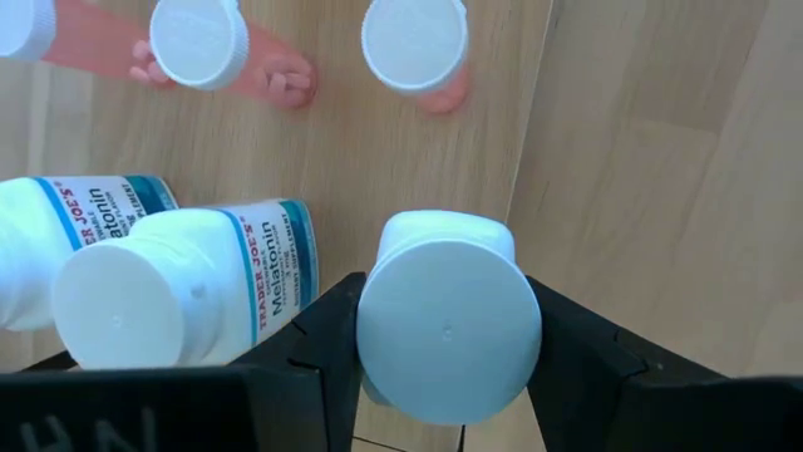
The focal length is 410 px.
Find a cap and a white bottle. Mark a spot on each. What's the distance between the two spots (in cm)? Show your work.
Cap: pixel (414, 29), depth ≈ 10.0 cm
White bottle: pixel (177, 294), depth ≈ 10.3 cm
Offset across the image ≈ 9.0 cm
Depth offset = 10.3 - 10.0 = 0.3 cm
Distance = sqrt(offset across the image^2 + depth offset^2) = sqrt(9.0^2 + 0.3^2) = 9.0 cm
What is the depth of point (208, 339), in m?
0.11
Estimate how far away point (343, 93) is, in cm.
16.7
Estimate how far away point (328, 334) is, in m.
0.07
